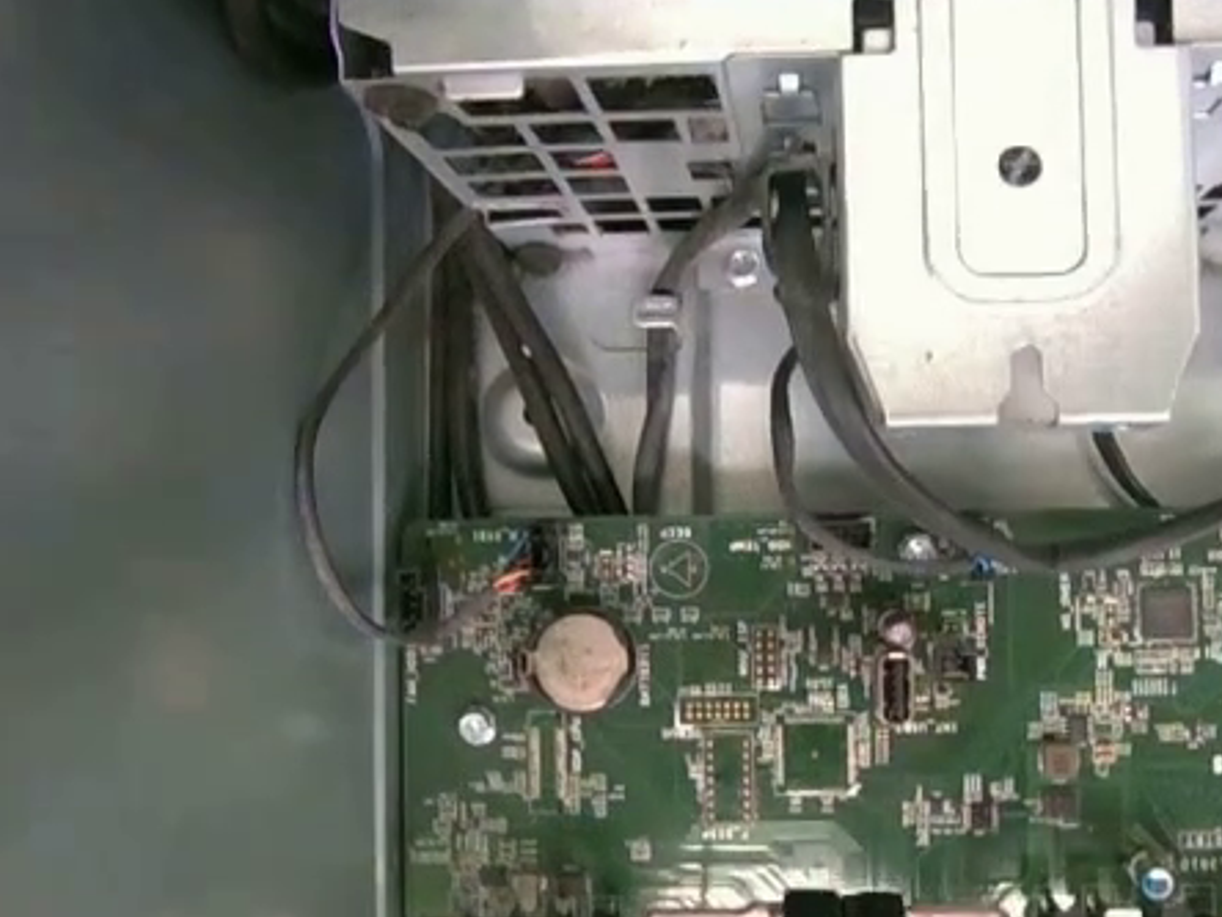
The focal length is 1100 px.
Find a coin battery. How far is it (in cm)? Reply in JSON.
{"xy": [582, 656], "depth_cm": 22.7}
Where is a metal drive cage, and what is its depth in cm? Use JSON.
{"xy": [1027, 83], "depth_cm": 15.0}
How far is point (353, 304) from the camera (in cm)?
21.8
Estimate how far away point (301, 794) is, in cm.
19.5
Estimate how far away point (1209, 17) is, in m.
0.152
